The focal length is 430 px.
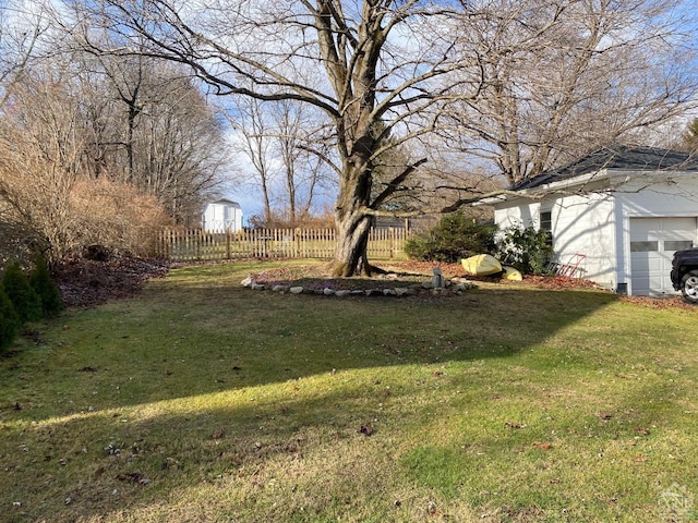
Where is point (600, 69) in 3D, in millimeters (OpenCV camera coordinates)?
(4838, -3704, 8336)

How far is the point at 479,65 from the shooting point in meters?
6.88

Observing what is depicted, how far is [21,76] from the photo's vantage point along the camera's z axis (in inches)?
383

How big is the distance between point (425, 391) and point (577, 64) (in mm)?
7115

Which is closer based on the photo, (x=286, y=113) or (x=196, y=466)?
(x=196, y=466)

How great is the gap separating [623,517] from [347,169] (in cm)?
911

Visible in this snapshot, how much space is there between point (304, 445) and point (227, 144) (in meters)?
34.2

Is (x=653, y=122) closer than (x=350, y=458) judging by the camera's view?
No

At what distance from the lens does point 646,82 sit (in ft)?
46.9

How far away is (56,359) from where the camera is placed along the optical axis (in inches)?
186

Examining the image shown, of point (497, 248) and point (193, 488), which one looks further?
point (497, 248)

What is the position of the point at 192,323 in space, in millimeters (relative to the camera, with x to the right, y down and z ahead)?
(-2365, 931, 6547)

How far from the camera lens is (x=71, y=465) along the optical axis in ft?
8.79

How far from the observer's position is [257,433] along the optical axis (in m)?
3.13

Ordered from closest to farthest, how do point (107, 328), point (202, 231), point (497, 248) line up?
point (107, 328) < point (497, 248) < point (202, 231)

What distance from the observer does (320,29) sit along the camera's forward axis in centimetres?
958

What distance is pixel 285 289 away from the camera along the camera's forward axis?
9.13 m

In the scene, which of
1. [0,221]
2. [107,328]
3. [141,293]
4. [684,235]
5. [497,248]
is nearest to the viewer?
[107,328]

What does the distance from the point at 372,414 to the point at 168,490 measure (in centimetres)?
158

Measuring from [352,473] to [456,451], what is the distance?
0.72 meters

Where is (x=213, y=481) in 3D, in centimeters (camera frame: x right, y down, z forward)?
(-79, 128, 253)

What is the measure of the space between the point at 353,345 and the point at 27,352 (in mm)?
3687

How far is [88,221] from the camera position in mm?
11070
